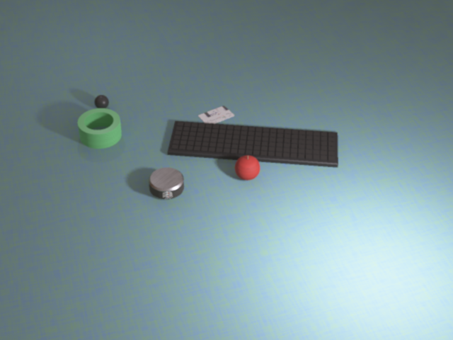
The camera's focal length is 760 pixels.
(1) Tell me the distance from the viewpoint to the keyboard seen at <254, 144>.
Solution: 6.4 feet.
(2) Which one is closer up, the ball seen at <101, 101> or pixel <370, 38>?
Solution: The ball seen at <101, 101>.
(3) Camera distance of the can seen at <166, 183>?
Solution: 5.9 feet.
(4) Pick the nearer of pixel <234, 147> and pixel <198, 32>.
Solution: Pixel <234, 147>.
